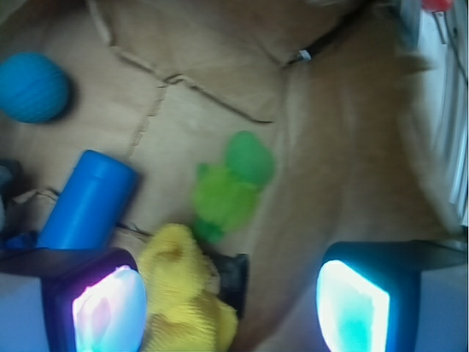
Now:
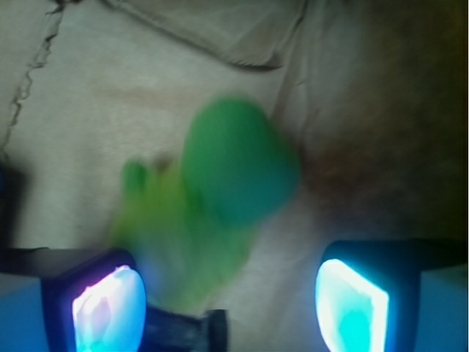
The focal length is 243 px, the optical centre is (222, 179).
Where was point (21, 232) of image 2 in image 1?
[136, 208]
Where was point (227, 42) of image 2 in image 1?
[250, 110]
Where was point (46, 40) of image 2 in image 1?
[156, 101]
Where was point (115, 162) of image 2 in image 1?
[192, 168]
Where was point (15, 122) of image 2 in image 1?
[138, 144]
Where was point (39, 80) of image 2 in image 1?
[153, 122]
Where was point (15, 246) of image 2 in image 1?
[129, 215]
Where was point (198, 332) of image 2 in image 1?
[235, 264]
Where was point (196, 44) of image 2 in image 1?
[235, 110]
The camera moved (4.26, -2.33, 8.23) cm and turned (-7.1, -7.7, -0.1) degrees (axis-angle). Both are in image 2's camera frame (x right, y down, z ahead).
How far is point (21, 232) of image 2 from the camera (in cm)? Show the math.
Match in image 1: (136, 208)
Lens distortion: too large to triangulate
Depth by eye ≈ 9.0 cm
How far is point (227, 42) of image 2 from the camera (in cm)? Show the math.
Match in image 1: (250, 110)
Lens distortion: small
Corrected for the turn = (250, 110) rotated by (7.1, 7.7, 0.1) degrees = (286, 74)
Parallax in x = 286 − 227 = 59 px
Pixels from centre = 286 − 222 = 64 px
Depth = (focal length × move right − pixels from centre × move ahead) ÷ parallax = (243 × 4.26 − 64 × 8.23) ÷ 59 = (1035.18 − 526.72) ÷ 59 = 508.46 ÷ 59 = 8.6 cm
